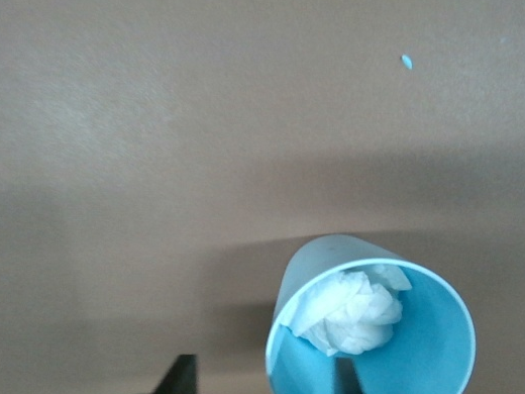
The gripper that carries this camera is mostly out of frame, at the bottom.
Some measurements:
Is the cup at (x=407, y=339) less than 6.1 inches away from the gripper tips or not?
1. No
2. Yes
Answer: 2
